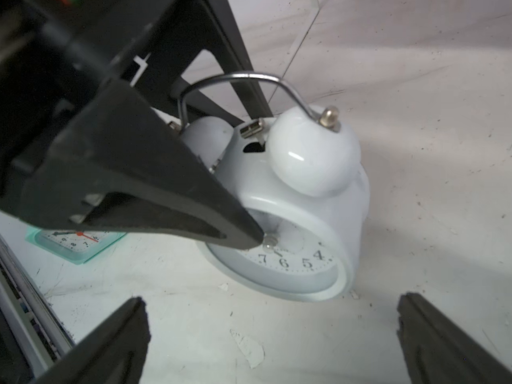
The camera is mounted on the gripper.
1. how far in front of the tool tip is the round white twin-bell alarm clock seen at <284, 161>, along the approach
About 2.0 cm.
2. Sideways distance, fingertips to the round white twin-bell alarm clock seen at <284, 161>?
Right 0.4 cm.
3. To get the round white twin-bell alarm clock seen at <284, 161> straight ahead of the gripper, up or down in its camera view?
Up.
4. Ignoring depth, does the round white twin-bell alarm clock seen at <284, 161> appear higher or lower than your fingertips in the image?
Higher.
